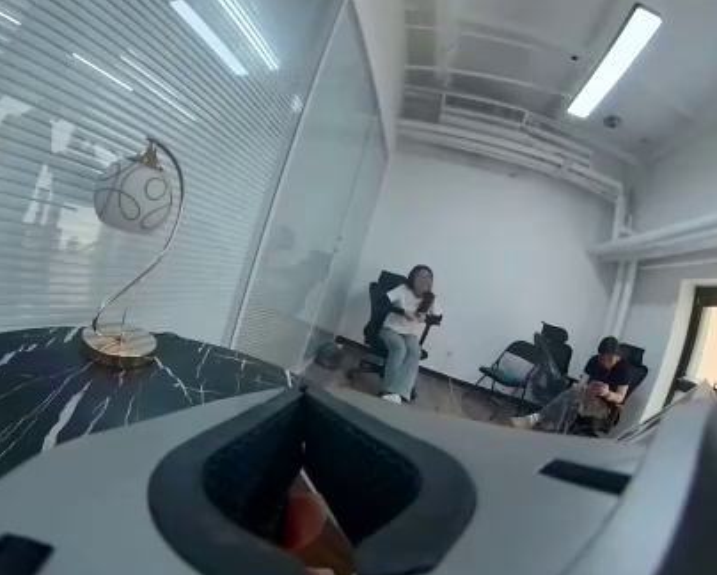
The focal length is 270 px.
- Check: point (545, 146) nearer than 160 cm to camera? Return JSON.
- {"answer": false}
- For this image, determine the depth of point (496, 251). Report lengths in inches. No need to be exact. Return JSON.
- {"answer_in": 117}
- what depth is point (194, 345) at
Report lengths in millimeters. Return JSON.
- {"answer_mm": 563}
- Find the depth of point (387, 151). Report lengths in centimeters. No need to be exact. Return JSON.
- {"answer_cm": 278}
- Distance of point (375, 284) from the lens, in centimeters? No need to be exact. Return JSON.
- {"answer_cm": 266}
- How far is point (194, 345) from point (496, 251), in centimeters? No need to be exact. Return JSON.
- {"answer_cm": 315}
